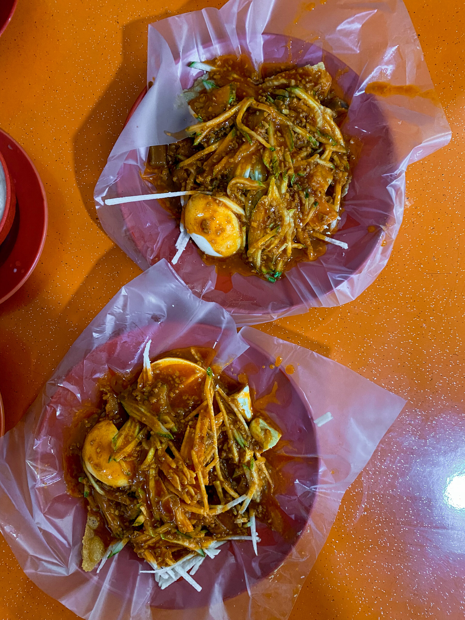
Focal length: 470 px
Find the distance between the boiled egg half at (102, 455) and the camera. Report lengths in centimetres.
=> Roughly 36.1 centimetres from the viewpoint.
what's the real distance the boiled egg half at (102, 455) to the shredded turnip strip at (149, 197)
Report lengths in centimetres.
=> It's about 20.7 centimetres.
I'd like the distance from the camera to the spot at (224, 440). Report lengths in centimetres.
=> Roughly 39.2 centimetres from the viewpoint.
